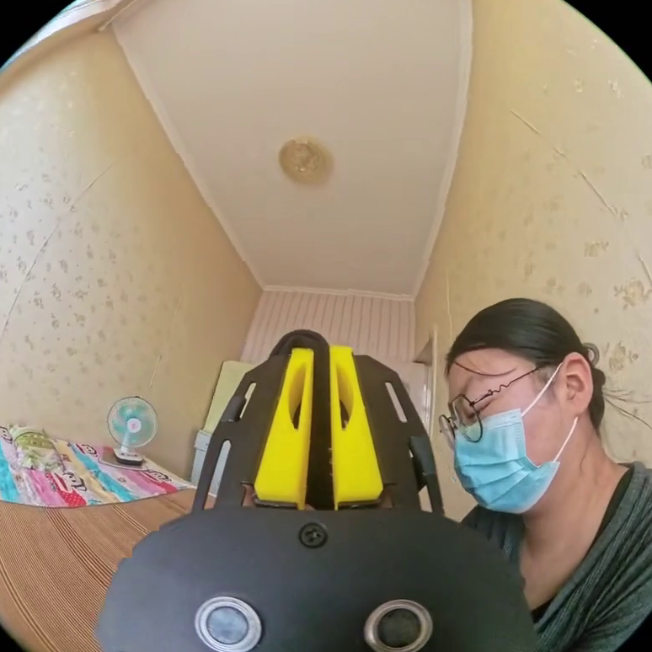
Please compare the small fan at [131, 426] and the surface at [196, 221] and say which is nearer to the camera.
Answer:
the small fan at [131, 426]
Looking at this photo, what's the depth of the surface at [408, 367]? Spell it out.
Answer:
two hundred seventy-nine centimetres
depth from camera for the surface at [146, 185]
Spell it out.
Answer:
one hundred forty-nine centimetres
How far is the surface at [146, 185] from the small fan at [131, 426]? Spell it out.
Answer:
one hundred ninety-five centimetres
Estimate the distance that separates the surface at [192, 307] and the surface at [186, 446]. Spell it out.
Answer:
one hundred fifty-four centimetres
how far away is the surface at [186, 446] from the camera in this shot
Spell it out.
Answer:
two hundred thirteen centimetres
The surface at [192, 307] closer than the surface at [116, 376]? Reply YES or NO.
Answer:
NO
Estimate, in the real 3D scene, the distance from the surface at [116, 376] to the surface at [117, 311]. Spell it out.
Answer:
fifty-one centimetres
